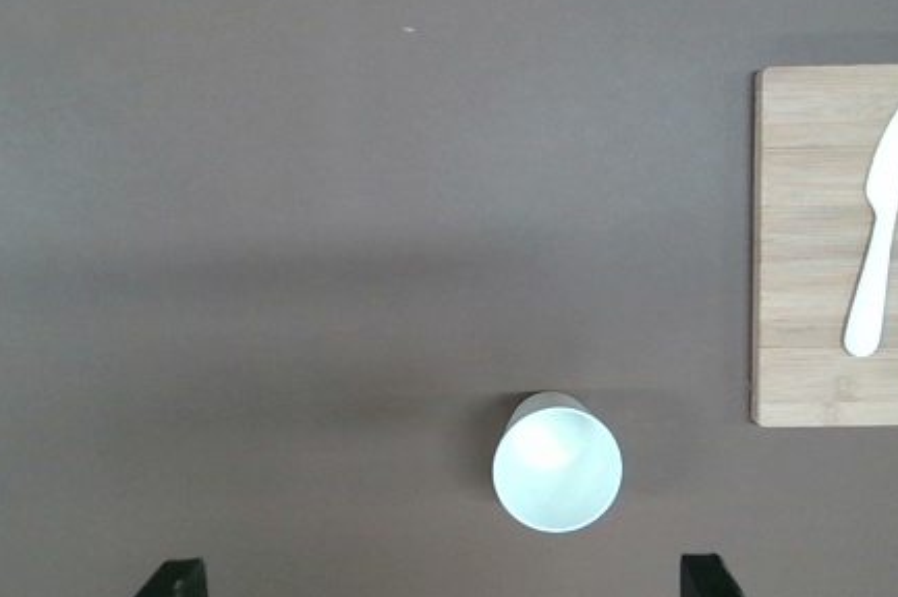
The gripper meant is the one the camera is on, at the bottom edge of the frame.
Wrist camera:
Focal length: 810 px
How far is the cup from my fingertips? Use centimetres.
38.6 centimeters.
